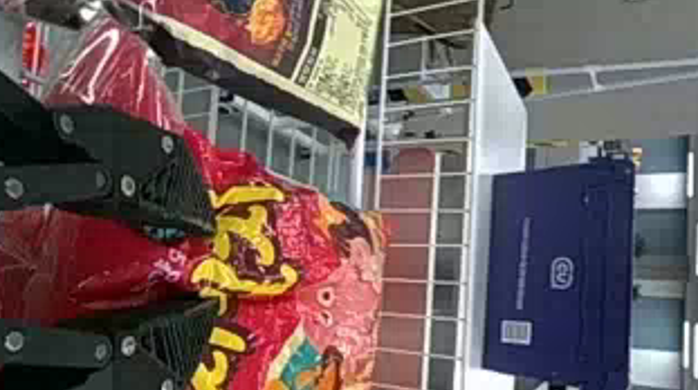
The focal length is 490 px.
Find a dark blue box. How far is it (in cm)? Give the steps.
Position in the image: (562, 207)
Endpoints: (555, 383), (563, 170)
Size in pixels = √((563 - 555)² + (383 - 170)²) = 213 px
Real size ≈ 49.6 cm
Depth = focal length · real size / size in pixels = 490 · 49.6 / 213 = 114.1 cm
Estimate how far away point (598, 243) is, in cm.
109.2
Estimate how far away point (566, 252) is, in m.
1.126
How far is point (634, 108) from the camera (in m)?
2.138
